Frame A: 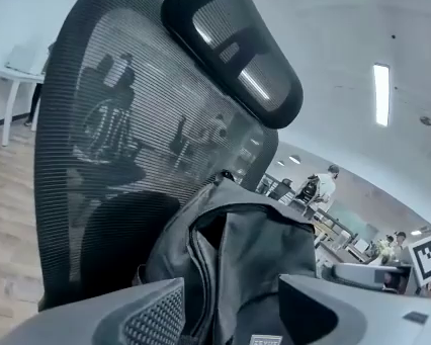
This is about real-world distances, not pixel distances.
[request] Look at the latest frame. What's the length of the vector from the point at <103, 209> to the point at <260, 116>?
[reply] Measured in 3D, the distance from the point at <103, 209> to the point at <260, 116> is 37.2 cm.
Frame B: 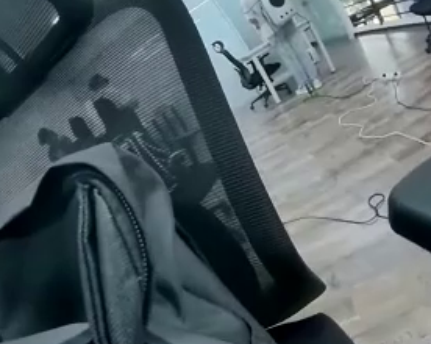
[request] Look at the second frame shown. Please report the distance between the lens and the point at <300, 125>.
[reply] Relative to the camera, the point at <300, 125> sits at a depth of 246.0 cm.
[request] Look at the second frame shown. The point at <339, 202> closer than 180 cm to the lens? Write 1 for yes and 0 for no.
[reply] 1
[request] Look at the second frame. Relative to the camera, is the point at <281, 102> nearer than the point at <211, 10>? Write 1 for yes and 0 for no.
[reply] 1
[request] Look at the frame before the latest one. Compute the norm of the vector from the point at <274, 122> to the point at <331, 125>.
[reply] The actual distance between the point at <274, 122> and the point at <331, 125> is close to 412.9 cm.
